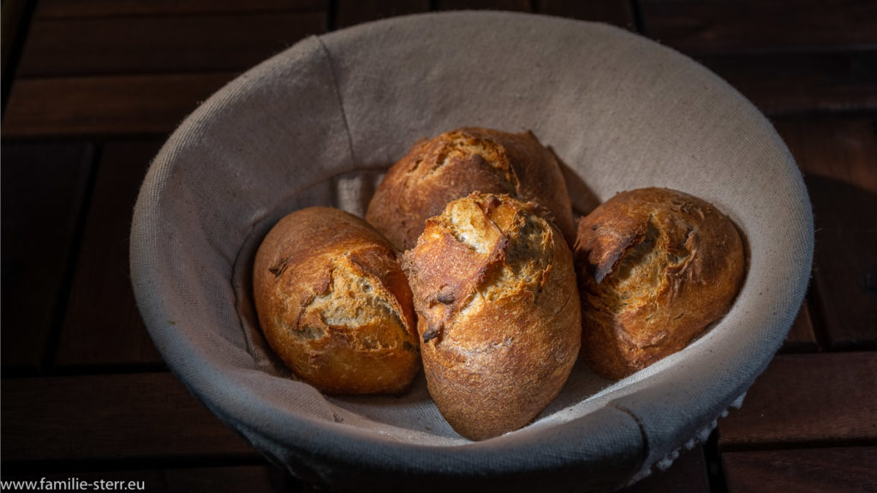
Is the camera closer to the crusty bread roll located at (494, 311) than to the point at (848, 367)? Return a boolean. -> True
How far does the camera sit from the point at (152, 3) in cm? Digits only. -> 66
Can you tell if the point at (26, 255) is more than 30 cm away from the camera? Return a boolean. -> True
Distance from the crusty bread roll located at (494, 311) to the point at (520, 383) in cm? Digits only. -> 3
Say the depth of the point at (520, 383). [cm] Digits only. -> 46
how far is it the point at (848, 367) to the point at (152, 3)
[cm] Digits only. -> 37
